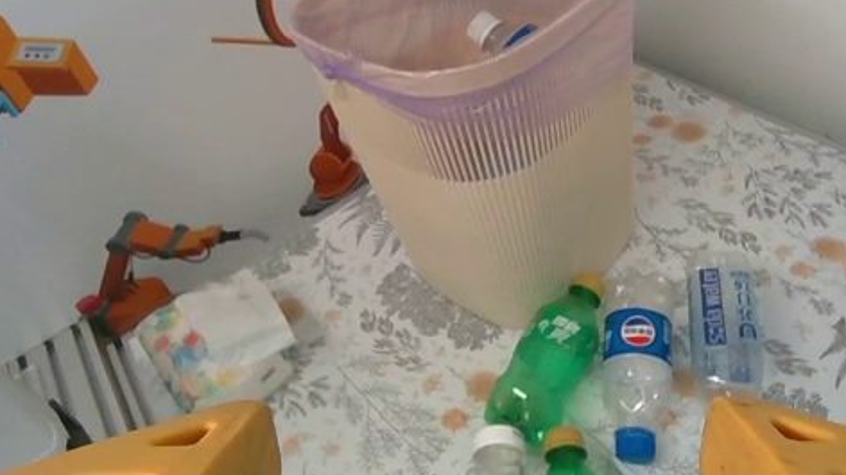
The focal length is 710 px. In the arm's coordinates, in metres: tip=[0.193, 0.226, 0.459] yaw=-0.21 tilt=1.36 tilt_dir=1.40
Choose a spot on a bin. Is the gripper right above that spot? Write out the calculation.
Bin: at (484, 180)
Spot straight below the gripper: below the image
Gap right in the image ≈ -0.046 m
Gap up in the image ≈ 0.358 m
Image right, in the arm's axes = (cos(yaw), sin(yaw)) = (cos(-0.21), sin(-0.21)) = (0.978, -0.208)
Image up, in the arm's axes = (-sin(yaw), cos(yaw)) = (0.208, 0.978)
Move = gap right × image right + gap up × image up = -0.046 × (0.978, -0.208) + 0.358 × (0.208, 0.978) = (0.029, 0.360) m
Goal = tip + move = (0.193, 0.226) + (0.029, 0.360) = (0.222, 0.586) m
Length of the move = √(0.029² + 0.360²) = 0.361 m
Lined up (within 0.02 m)? 0.361 ≥ 0.02, so no
